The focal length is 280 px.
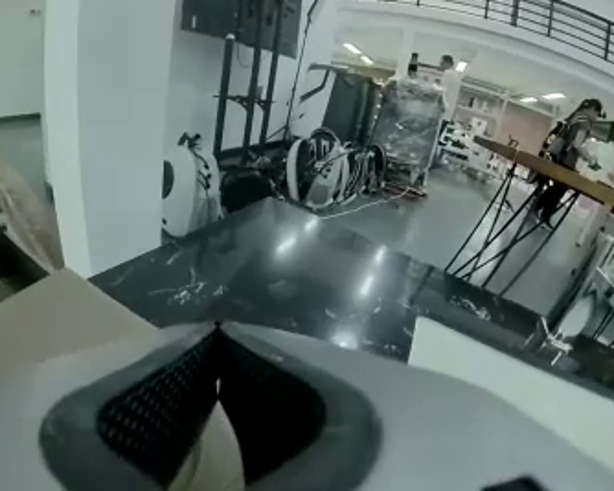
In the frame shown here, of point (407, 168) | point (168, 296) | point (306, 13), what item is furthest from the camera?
point (407, 168)

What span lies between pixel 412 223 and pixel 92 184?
2.149 meters

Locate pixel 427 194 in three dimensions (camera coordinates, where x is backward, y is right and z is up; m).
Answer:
(-3.033, 1.319, 0.512)

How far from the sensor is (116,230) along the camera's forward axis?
59.5cm

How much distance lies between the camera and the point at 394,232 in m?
1.963

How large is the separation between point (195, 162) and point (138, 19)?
74.6 cm

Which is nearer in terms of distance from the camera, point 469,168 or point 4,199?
point 4,199

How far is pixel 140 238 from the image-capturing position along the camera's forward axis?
2.250ft

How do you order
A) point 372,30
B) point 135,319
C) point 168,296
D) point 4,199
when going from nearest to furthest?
point 135,319 → point 168,296 → point 4,199 → point 372,30

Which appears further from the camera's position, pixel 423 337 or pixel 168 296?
pixel 423 337

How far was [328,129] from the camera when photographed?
273.9 cm

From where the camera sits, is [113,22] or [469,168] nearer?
[113,22]

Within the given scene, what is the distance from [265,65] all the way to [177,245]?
6.681 ft

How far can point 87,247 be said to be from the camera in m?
0.534

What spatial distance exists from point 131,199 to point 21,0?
12.230ft

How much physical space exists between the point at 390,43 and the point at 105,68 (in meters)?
6.506

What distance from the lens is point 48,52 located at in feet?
1.100

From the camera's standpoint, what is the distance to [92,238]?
0.536 m

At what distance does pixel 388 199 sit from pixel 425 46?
466.8cm

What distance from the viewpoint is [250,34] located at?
1.445m

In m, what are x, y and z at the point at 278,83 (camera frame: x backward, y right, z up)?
(-2.230, -0.192, 1.440)

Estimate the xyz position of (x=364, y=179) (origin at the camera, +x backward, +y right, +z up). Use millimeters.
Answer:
(-2369, 503, 542)

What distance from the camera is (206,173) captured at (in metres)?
1.158
